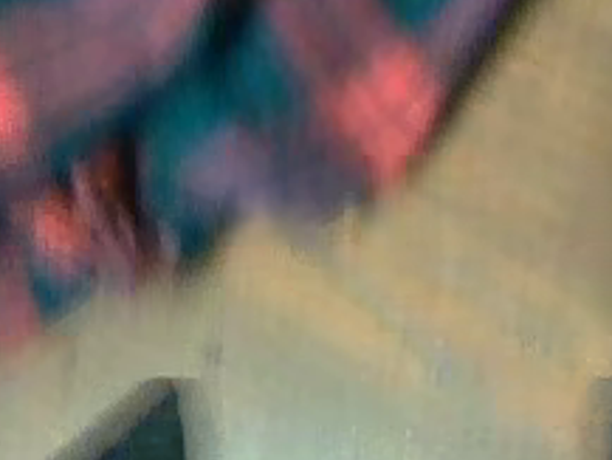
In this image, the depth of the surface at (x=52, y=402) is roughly 24.2 cm.
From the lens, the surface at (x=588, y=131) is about 21.7 cm away.
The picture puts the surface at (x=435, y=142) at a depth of 22.9 cm.
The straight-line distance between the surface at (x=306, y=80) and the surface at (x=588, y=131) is 7.0 cm.
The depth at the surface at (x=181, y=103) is 22.1 cm.
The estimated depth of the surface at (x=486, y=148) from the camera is 22.4 cm.
